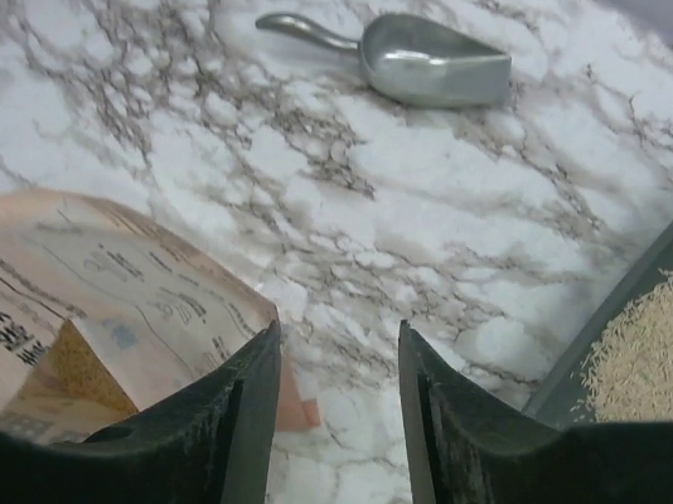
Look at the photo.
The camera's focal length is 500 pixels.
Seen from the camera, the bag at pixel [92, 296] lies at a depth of 251 millimeters.
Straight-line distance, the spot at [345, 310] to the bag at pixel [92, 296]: 211 millimeters.
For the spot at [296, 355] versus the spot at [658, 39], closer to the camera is the spot at [296, 355].
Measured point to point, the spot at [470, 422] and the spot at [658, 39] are 584 millimeters apart.
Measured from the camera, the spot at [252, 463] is 102 millimeters away.
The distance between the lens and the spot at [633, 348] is 401 millimeters.
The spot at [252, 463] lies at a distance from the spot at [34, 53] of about 520 millimeters.
